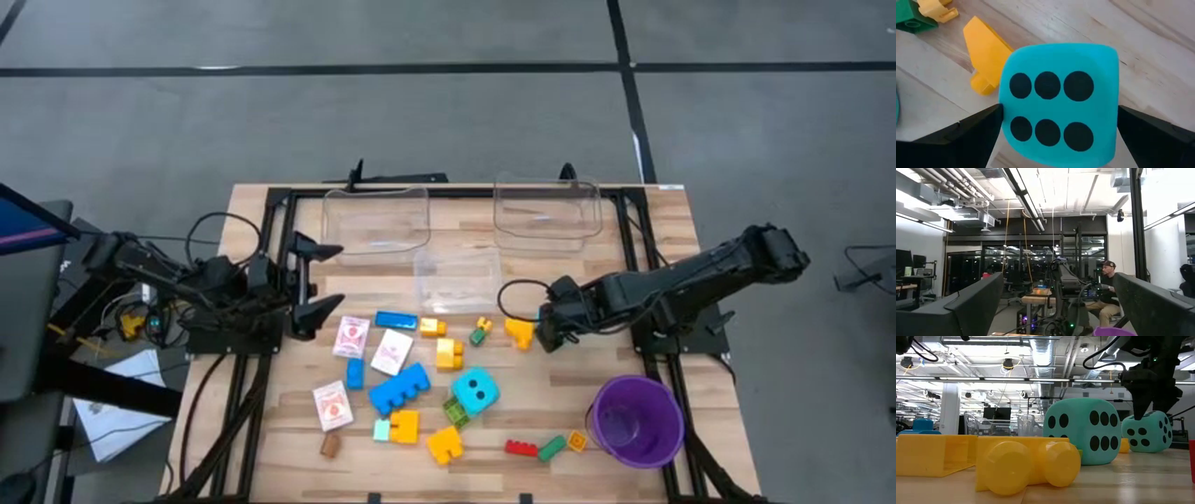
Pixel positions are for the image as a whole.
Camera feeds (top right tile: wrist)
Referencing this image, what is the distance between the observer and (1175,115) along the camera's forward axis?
0.587 feet

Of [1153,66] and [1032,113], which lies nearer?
[1032,113]

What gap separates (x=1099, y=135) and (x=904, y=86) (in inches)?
8.94

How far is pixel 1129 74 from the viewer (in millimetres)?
176

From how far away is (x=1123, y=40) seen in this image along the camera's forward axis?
0.566ft

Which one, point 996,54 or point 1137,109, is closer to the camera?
point 996,54

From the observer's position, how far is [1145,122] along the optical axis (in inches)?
3.08

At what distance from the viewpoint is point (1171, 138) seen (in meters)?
0.064

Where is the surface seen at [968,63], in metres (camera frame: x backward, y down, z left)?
(-0.180, -0.025, 0.091)

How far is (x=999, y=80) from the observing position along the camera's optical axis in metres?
0.149

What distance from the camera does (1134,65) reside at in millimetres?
175

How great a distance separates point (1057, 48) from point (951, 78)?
15.1 cm

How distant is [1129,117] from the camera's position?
91mm

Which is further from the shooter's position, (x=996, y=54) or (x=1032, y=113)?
(x=996, y=54)

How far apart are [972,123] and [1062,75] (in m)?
0.055

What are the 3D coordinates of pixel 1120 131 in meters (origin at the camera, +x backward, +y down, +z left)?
(-0.100, 0.031, -0.050)

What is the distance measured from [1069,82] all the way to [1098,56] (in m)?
0.022
